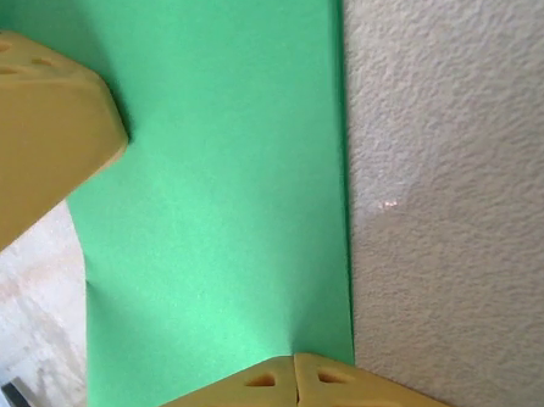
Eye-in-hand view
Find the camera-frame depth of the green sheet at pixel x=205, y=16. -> 0.063 m
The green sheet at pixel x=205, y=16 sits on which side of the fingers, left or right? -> left
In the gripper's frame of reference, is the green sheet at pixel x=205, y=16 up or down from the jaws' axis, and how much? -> 0.066 m up
